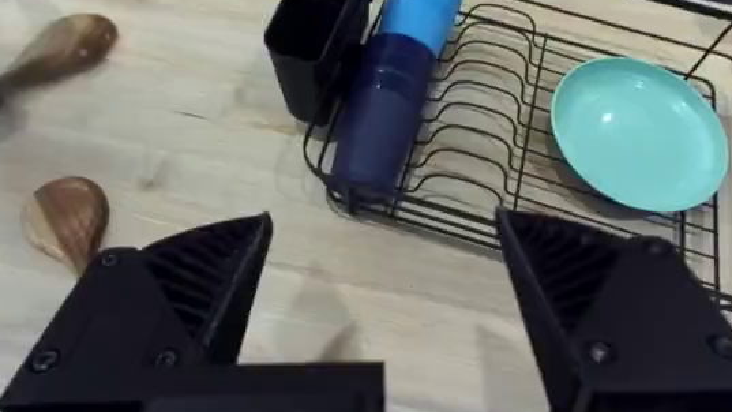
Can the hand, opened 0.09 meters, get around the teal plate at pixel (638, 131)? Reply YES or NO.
NO
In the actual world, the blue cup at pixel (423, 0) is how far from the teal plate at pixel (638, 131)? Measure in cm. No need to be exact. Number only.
26
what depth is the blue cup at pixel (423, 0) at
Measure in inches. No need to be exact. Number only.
19
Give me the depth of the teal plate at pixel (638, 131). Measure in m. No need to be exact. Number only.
0.51
